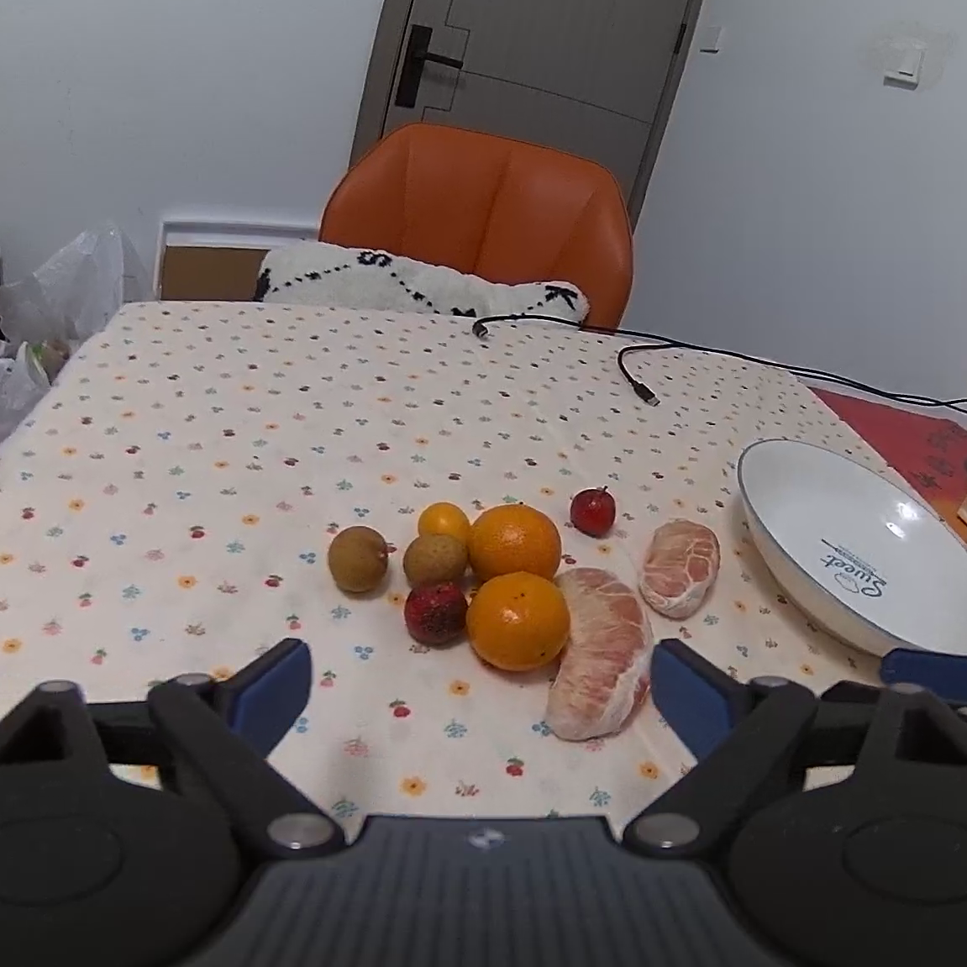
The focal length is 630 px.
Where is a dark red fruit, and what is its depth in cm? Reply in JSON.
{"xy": [437, 612], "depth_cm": 24.4}
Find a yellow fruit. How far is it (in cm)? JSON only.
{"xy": [441, 517], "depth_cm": 28.7}
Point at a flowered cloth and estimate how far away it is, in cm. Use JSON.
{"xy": [152, 528], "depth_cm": 25.9}
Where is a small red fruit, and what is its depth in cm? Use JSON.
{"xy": [591, 509], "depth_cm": 32.8}
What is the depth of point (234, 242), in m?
1.454
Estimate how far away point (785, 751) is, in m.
0.076
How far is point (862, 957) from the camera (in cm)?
3.6
